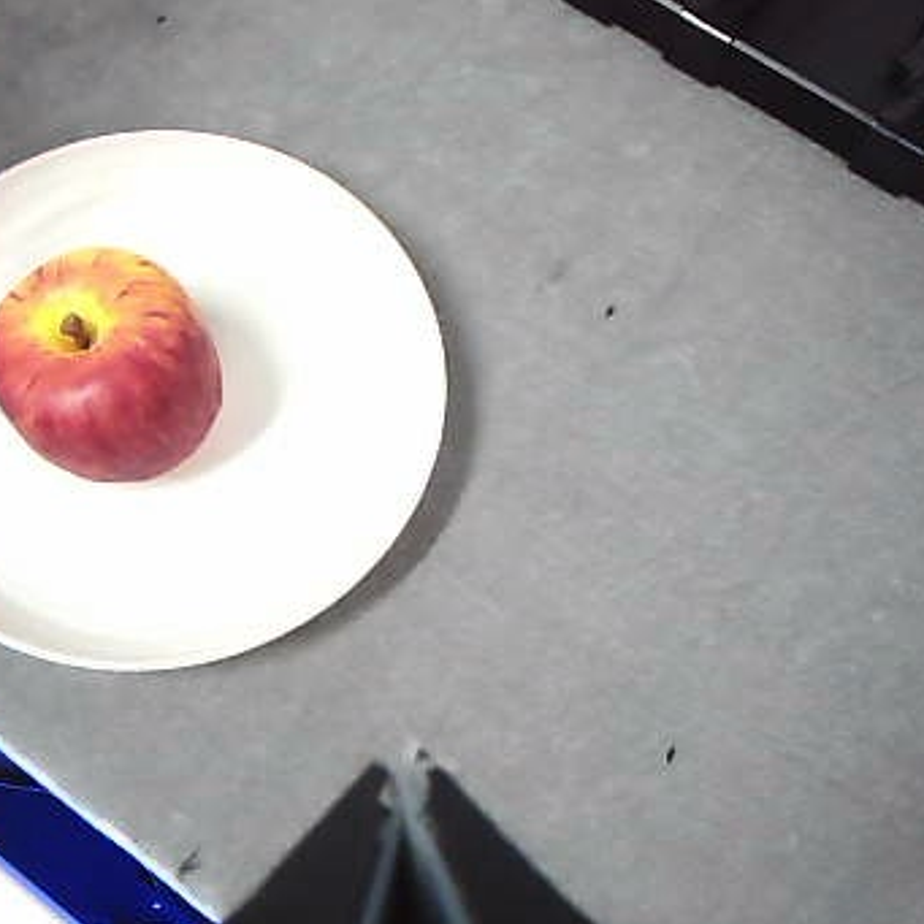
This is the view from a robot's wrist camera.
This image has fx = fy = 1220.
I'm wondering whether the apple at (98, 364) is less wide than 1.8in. no
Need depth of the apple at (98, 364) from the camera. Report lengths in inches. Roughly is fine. 15in
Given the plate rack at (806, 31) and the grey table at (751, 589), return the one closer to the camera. the grey table
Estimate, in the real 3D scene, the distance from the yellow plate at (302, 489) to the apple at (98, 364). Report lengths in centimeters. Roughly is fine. 9cm
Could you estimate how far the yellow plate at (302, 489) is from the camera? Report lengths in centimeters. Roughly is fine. 43cm
